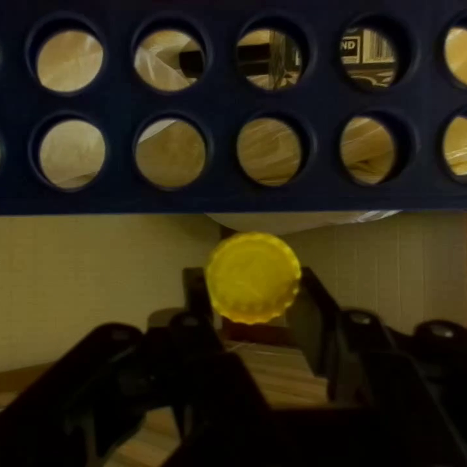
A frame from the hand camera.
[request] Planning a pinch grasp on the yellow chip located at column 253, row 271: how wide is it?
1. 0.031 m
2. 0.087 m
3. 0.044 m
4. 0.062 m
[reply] 1
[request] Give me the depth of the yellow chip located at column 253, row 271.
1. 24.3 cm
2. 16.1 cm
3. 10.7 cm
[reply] 2
